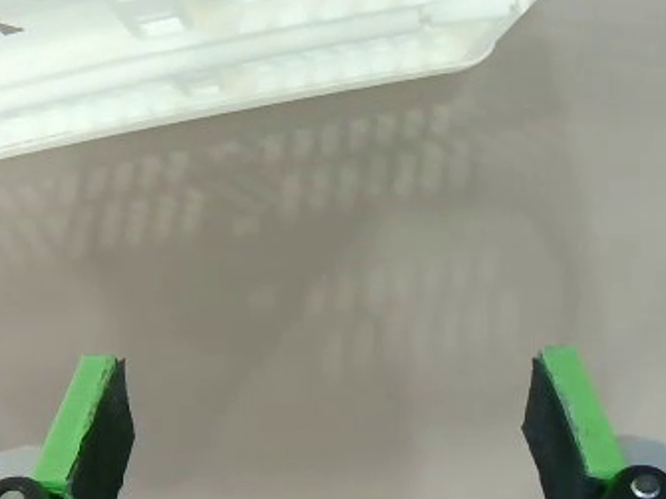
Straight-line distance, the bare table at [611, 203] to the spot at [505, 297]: 5.9 centimeters.
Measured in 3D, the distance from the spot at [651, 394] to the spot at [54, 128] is 26.5 centimeters.
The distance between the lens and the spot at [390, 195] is 28.1 centimeters.
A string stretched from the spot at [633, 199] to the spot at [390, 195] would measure 10.3 centimeters.
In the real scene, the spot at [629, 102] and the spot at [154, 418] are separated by 23.5 centimeters, point to point.
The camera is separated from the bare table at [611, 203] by 28.5 centimeters.
